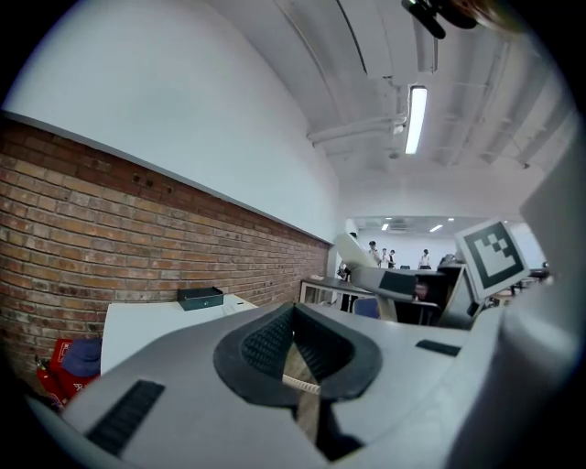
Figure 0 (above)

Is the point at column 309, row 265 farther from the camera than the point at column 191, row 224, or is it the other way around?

The point at column 309, row 265.

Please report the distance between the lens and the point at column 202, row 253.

80.1 cm.

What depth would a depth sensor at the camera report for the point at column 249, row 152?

93.2 cm.

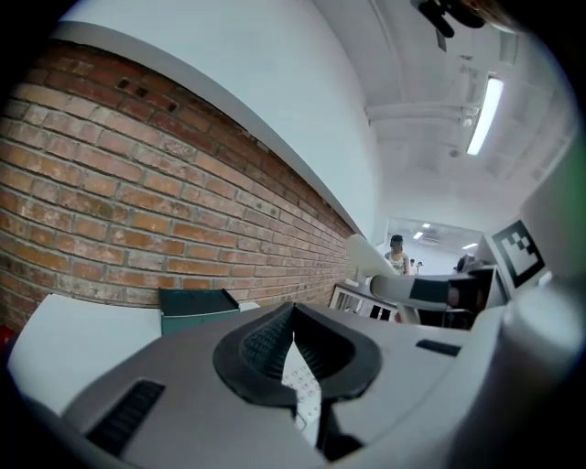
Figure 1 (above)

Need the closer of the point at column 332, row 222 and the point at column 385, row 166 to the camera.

The point at column 332, row 222.

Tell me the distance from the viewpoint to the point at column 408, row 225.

379.6 cm.

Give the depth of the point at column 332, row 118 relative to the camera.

67.8 cm.

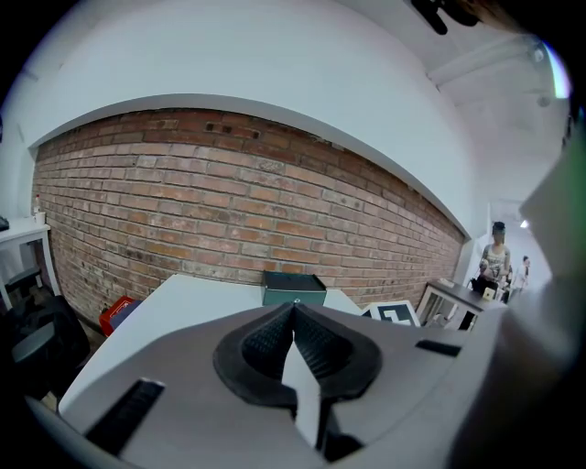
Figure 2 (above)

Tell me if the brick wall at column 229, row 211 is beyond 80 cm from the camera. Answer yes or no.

No.

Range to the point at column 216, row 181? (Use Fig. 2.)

48.1 cm.

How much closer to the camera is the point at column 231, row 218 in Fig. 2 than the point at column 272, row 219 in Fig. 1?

14.4 cm.

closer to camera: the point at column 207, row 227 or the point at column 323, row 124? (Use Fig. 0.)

The point at column 207, row 227.

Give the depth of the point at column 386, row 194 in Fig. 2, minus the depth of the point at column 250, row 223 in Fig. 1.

13.1 cm.

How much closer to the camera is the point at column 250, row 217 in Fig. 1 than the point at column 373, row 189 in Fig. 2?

10.5 cm.

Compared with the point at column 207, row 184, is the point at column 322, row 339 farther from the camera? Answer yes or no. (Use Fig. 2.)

No.

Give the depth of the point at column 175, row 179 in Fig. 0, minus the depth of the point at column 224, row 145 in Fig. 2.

16.3 cm.

